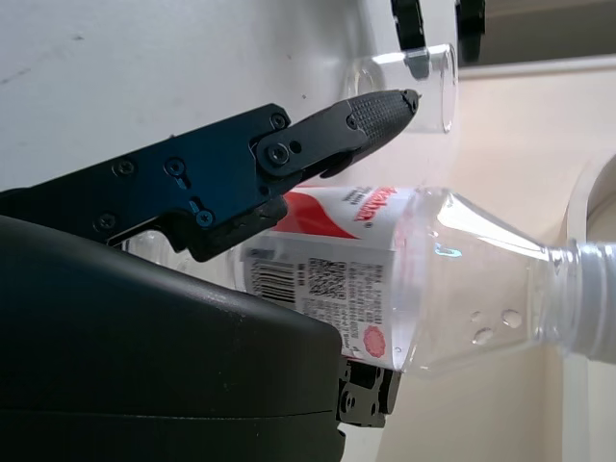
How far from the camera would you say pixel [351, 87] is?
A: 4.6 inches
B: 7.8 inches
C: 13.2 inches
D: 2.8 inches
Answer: C
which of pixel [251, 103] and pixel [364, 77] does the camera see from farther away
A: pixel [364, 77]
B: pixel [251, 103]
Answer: A
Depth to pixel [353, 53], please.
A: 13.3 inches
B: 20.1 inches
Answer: A
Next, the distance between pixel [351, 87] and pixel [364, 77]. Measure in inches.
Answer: 0.5 inches
